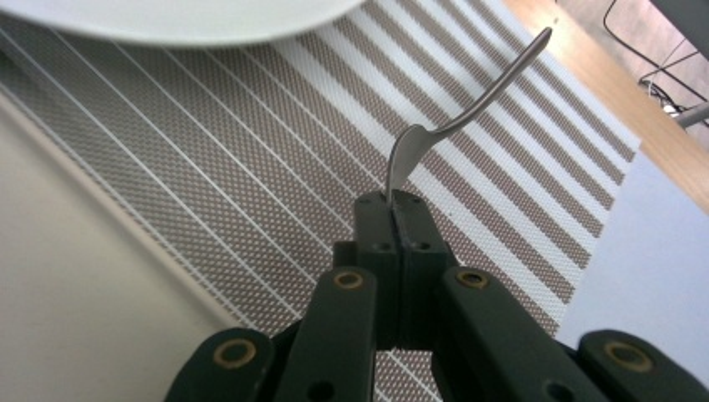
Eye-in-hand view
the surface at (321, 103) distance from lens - 15.9 cm
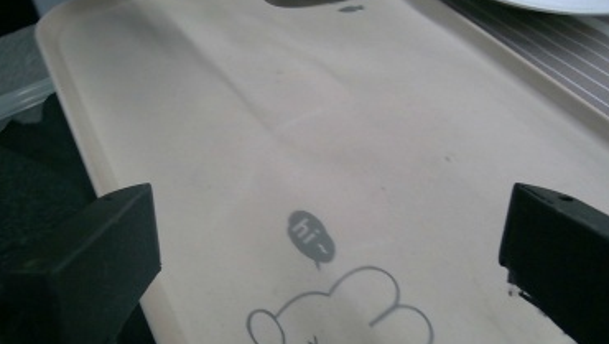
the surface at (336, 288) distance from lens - 17.4 cm
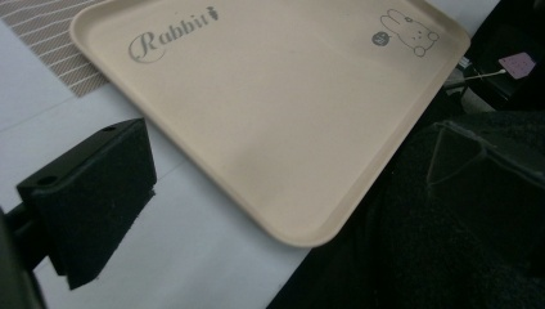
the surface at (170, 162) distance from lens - 19.7 cm
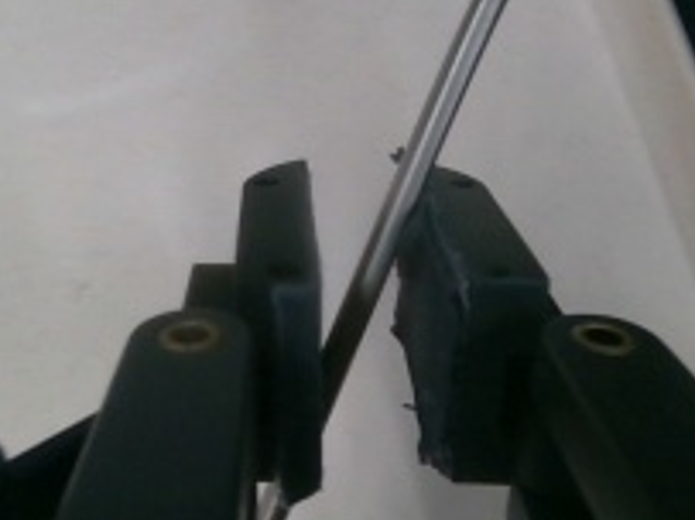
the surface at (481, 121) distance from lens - 16.4 cm
